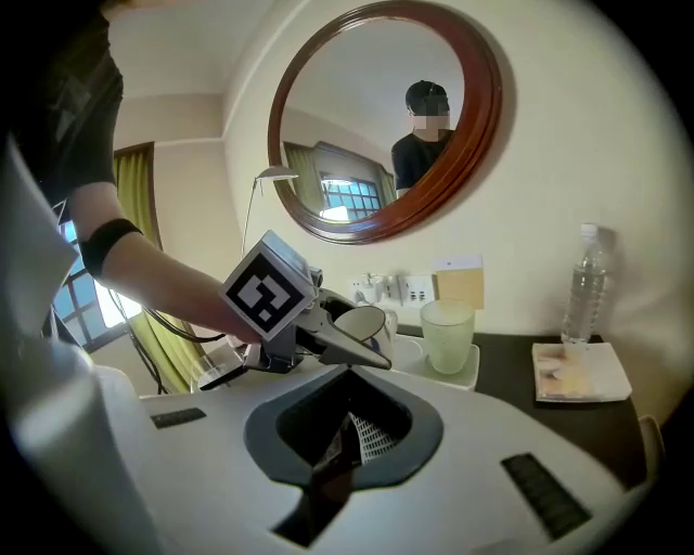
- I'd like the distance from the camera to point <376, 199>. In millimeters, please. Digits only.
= 372
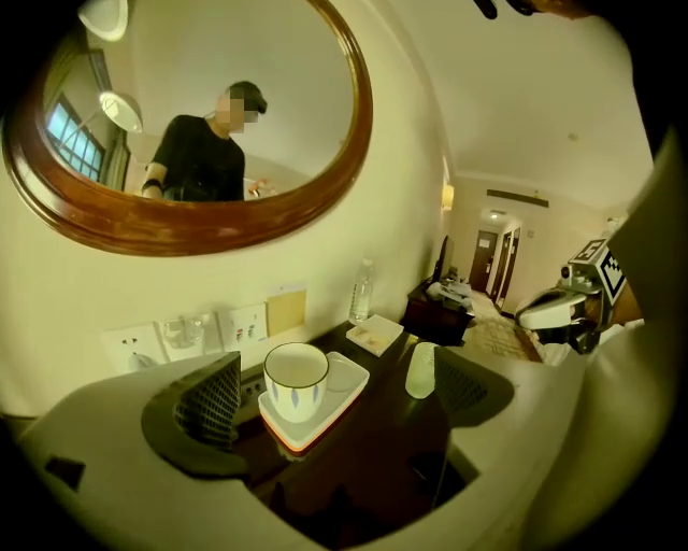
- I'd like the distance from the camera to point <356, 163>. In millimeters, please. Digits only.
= 371
